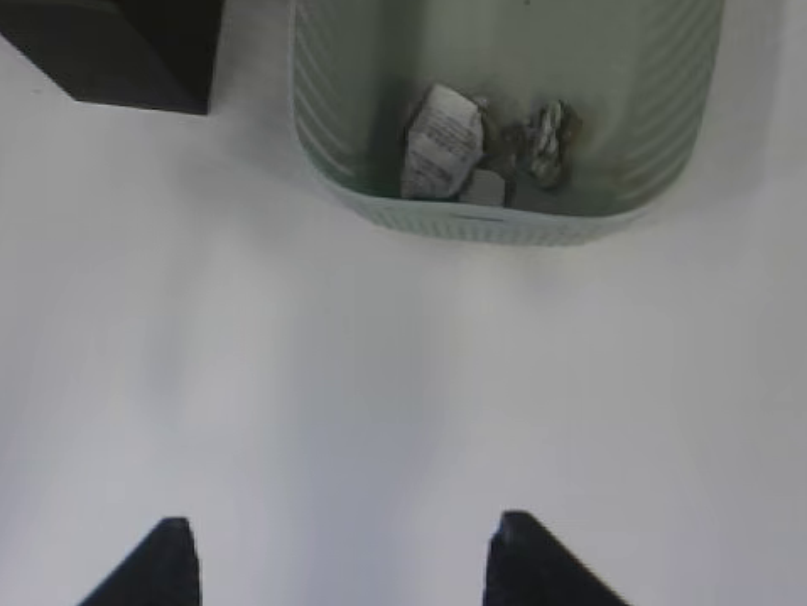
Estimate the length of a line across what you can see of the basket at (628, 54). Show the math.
Actual size ≈ 15.0 cm
Opposite edges: (294, 118), (701, 118)
Size in the image = 701 − 294 = 407 px
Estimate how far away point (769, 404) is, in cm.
36.8
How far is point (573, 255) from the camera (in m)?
0.39
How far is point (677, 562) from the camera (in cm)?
36.8
